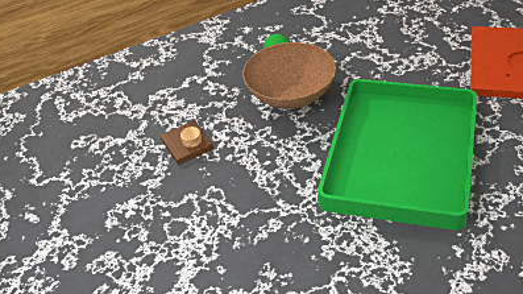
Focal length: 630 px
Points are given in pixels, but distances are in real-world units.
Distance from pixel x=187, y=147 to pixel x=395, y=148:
29 cm
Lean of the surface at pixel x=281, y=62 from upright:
39 deg
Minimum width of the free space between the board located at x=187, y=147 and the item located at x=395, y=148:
17 cm
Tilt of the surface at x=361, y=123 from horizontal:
0 deg
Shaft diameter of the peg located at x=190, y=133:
3 cm
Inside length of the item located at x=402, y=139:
23 cm
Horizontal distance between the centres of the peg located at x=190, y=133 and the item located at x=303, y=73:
17 cm
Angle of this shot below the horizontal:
44 deg
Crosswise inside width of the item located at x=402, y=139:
17 cm
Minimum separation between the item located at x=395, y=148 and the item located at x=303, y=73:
3 cm
